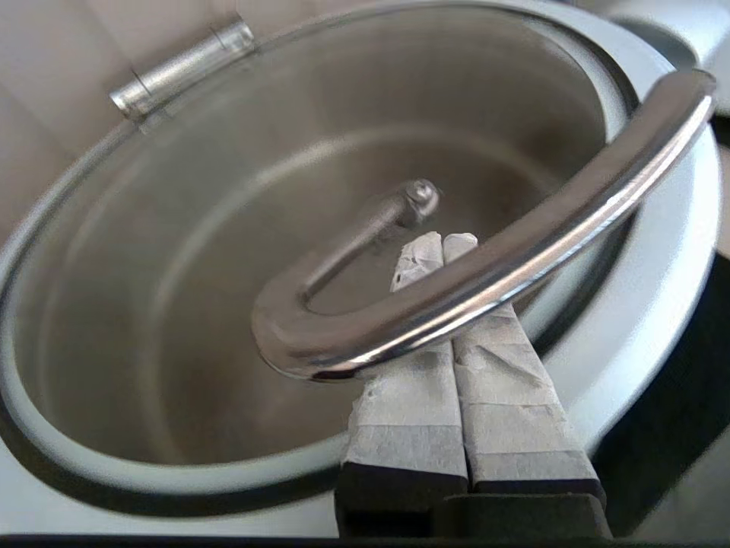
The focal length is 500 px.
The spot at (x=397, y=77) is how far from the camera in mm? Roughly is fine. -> 327 millimetres
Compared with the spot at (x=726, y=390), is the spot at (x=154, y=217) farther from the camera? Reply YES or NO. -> YES
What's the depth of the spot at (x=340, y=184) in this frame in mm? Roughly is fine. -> 362 millimetres
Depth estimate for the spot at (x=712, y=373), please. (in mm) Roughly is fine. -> 262 millimetres
